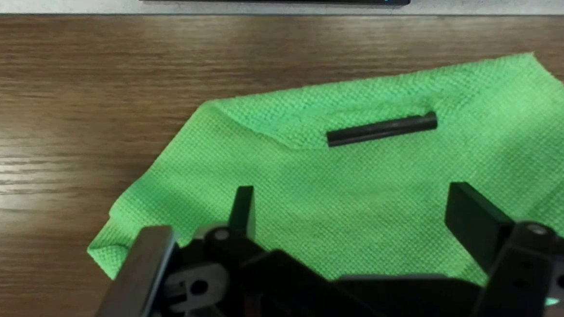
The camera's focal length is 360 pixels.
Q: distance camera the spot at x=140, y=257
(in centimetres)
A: 10.2 cm
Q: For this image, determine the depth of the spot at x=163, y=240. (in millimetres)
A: 109 mm
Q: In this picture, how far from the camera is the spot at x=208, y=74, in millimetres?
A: 175 mm
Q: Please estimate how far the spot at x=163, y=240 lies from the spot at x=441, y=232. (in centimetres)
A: 13.0 cm
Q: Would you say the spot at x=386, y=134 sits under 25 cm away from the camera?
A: Yep
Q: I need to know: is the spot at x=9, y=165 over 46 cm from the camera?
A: Nope
